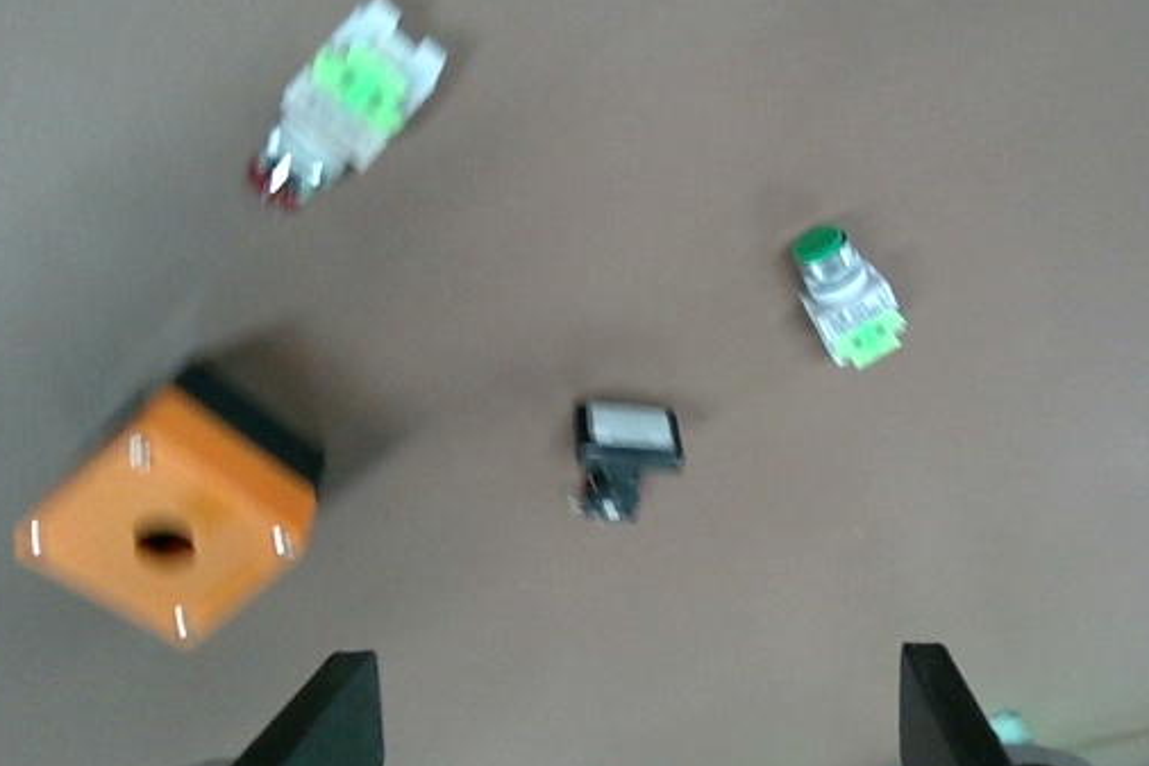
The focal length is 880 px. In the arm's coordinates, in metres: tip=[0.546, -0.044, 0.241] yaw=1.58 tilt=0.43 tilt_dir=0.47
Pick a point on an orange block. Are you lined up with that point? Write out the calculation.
Orange block: at (187, 514)
Where the gripper would land: (560, 219)
Error right in the picture ≈ -0.156 m
Error up in the picture ≈ -0.083 m
Picture right, in the arm's axes = (cos(yaw), sin(yaw)) = (cos(1.58), sin(1.58)) = (-0.009, 1.000)
Picture up, in the arm's axes = (-sin(yaw), cos(yaw)) = (-1.000, -0.009)
Move = error right × picture right + error up × picture up = -0.156 × (-0.009, 1.000) + (-0.083) × (-1.000, -0.009) = (0.084, -0.155) m
Target = tip + move = (0.546, -0.044) + (0.084, -0.155) = (0.630, -0.199) m
Length of the move = √(0.084² + (-0.155)²) = 0.176 m
Lined up (within 0.02 m)? 0.176 ≥ 0.02, so no
